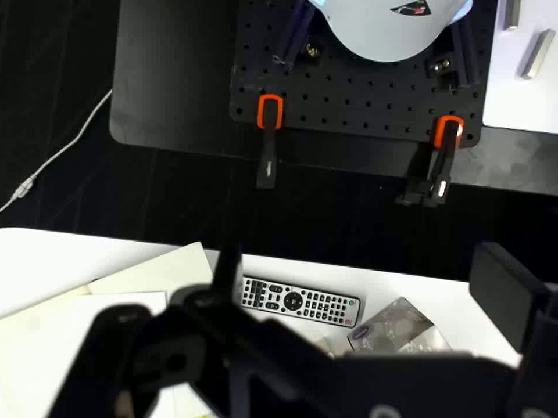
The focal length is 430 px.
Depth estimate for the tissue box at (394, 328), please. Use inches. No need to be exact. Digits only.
25
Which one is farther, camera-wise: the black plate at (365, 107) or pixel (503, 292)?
black plate at (365, 107)
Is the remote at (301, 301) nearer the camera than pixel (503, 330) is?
no
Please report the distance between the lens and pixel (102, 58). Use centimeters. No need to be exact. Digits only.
139
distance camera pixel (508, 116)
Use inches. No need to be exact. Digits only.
21
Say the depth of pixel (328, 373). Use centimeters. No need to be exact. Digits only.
8
